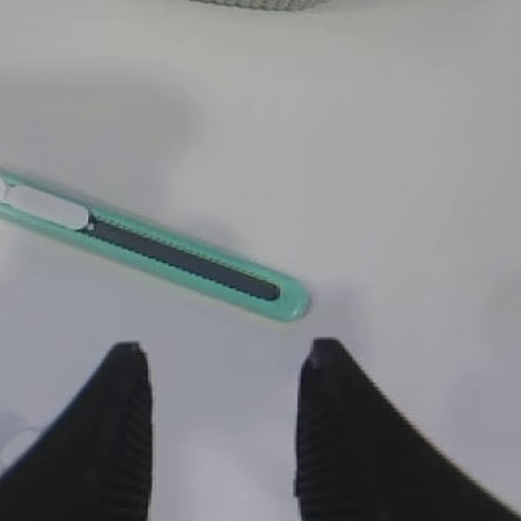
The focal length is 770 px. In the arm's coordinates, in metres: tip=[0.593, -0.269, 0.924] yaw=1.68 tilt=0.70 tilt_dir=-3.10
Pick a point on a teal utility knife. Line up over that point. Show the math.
Teal utility knife: pixel (133, 241)
Spot straight below the gripper: (187, 391)
Gap right in the image ≈ -0.020 m
Gap up in the image ≈ 0.050 m
Image right, in the arm's axes = (cos(yaw), sin(yaw)) = (cos(1.68), sin(1.68)) = (-0.109, 0.994)
Image up, in the arm's axes = (-sin(yaw), cos(yaw)) = (-0.994, -0.109)
Move = gap right · image right + gap up · image up = -0.020 · (-0.109, 0.994) + 0.050 · (-0.994, -0.109) = (-0.048, -0.025) m
New position = tip + move = (0.593, -0.269) + (-0.048, -0.025) = (0.545, -0.294) m
Length of the move = √((-0.048)² + (-0.025)²) = 0.054 m
Lined up already (within 0.02 m)? 0.054 ≥ 0.02, so no
